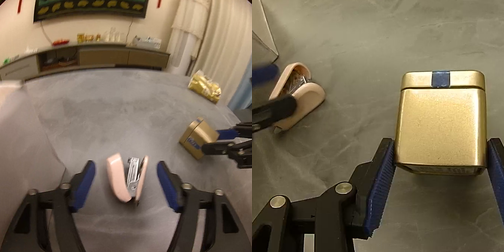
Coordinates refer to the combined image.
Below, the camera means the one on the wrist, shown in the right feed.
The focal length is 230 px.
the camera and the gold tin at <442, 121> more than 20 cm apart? Nope
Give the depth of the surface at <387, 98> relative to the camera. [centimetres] 18.1
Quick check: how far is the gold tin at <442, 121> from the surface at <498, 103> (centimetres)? 6.5
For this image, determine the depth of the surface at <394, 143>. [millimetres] 122
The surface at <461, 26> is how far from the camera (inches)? 7.0
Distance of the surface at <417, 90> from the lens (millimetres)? 121
